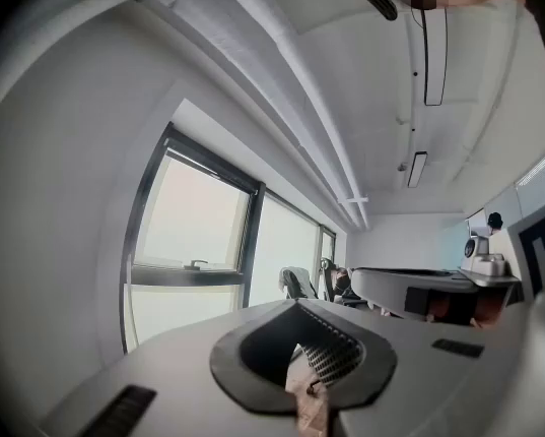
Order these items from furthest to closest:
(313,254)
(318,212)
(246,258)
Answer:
(313,254)
(318,212)
(246,258)

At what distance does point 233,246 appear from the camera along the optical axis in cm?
126.2

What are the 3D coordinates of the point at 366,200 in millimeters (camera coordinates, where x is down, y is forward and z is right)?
(-227, 1685, 1169)

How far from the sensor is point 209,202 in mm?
1104

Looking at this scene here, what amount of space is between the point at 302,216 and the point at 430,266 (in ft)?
11.279

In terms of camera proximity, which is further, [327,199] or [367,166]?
[367,166]

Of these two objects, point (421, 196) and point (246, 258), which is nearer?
point (246, 258)

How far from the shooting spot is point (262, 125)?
1029 millimetres

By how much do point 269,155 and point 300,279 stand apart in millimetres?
1040

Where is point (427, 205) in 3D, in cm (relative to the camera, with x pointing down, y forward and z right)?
(-33.3, 269.9, 384.1)

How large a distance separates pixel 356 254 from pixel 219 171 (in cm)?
356.6

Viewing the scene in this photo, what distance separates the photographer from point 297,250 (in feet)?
6.607

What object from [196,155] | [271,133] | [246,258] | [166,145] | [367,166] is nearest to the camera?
[166,145]

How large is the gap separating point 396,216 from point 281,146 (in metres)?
3.654

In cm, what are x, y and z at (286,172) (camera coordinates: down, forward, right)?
(-39.8, 128.1, 11.7)

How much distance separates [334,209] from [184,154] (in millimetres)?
2149

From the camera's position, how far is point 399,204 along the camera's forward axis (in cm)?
312.7

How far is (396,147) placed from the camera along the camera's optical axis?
2.004m

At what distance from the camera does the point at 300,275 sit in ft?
4.215

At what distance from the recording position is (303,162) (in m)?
1.381

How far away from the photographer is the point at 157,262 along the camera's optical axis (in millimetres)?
818

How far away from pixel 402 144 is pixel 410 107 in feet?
2.558

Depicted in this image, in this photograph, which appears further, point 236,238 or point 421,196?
point 421,196
